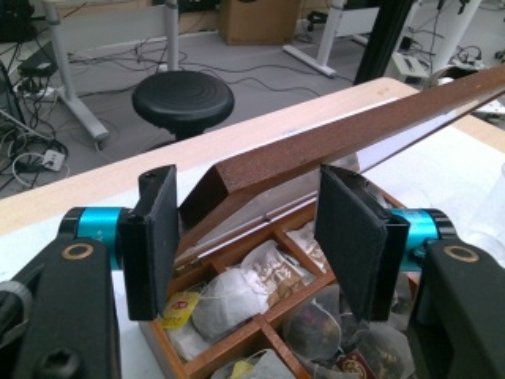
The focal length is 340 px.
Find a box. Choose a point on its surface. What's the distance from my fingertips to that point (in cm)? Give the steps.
Where the fingertips would meet: pixel (248, 195), depth: about 11.2 cm
Box: pixel (256, 21), depth: about 253.1 cm
Ahead = object depth - fingertip depth = 253.1 - 11.2 = 241.9 cm
Right of the fingertips: about 27.5 cm
Down from the fingertips: about -124.9 cm
Straight-line distance = sqrt(ahead^2 + right^2 + down^2) = sqrt(241.9^2 + 27.5^2 + (-124.9)^2) = 273.6 cm
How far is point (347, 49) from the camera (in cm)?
270.2
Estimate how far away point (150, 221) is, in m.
0.079
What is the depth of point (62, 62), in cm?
155.9
